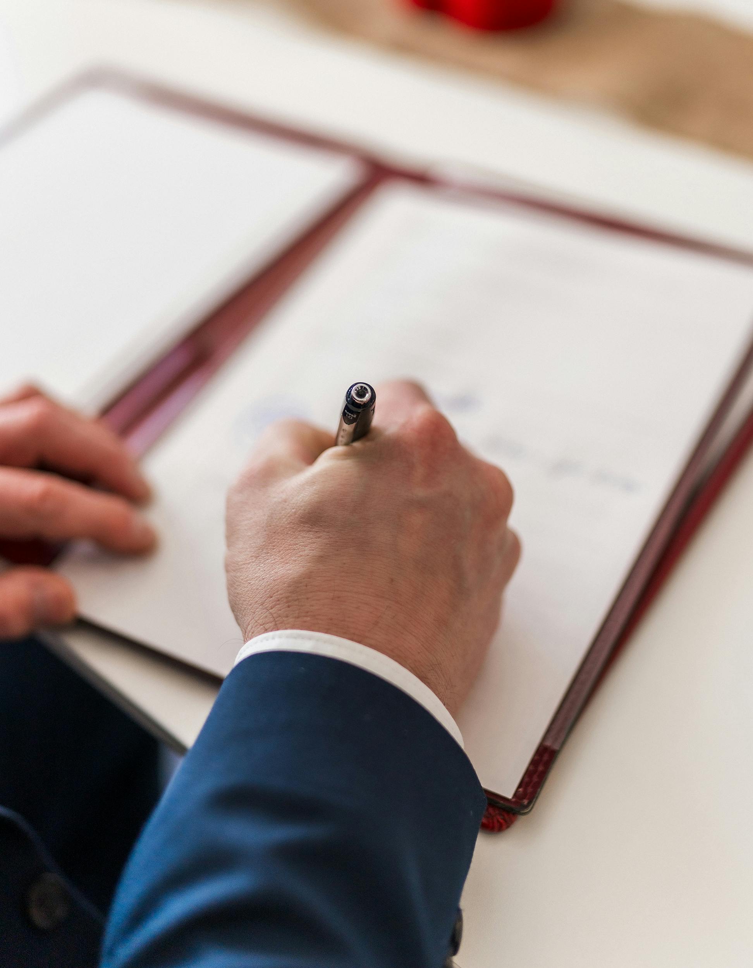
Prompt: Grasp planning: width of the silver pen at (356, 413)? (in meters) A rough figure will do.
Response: 0.01 m.

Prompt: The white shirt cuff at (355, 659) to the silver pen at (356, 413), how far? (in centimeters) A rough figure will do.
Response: 9 cm.

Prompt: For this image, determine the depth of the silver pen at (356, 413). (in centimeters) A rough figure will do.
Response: 45 cm.

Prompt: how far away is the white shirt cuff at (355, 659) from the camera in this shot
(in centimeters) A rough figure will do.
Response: 42 cm.

